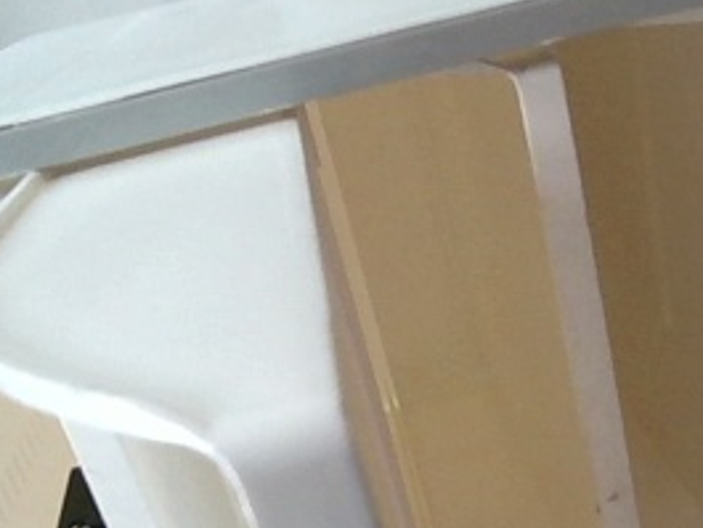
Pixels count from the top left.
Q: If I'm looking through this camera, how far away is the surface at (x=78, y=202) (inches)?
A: Estimated at 8.3 inches.
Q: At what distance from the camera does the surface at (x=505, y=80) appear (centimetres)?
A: It's 25.9 centimetres away.
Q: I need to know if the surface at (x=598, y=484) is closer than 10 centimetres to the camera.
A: no
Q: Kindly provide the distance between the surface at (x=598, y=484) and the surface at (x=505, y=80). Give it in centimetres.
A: Best guess: 12.1 centimetres.
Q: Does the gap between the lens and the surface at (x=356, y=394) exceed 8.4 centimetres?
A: yes
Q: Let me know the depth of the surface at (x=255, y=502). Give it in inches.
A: 4.2 inches.
